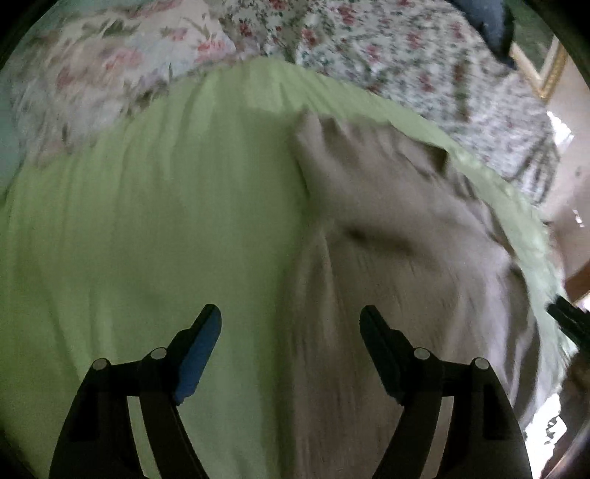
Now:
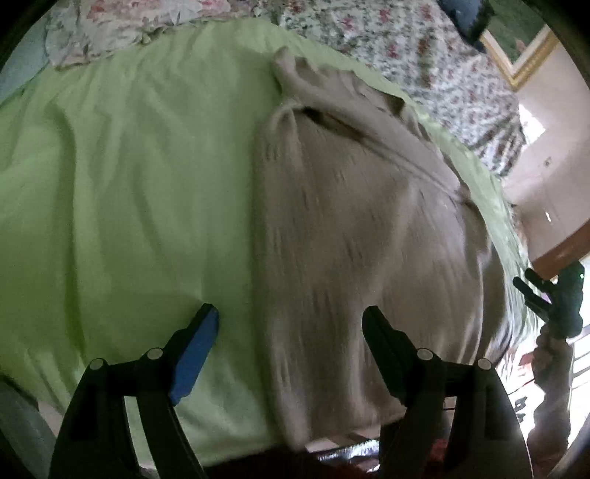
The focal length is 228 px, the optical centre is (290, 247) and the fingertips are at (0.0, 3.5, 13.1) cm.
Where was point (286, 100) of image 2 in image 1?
[317, 224]
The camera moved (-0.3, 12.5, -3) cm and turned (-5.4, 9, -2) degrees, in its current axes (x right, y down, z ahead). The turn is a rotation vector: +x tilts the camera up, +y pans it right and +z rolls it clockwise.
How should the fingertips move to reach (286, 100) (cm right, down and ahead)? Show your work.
Match in image 1: (317, 224)
Lens distortion: too large to triangulate
Depth by eye ≈ 21.9 cm
Right of the camera ≈ -0.4 cm
Down from the camera ≈ -16.6 cm
Offset = (right, down, depth) - fingertips = (-0.4, -16.6, 21.9) - (0.0, 3.5, 13.1) = (-0.4, -20.1, 8.8) cm
Is that point where the fingertips would close? no
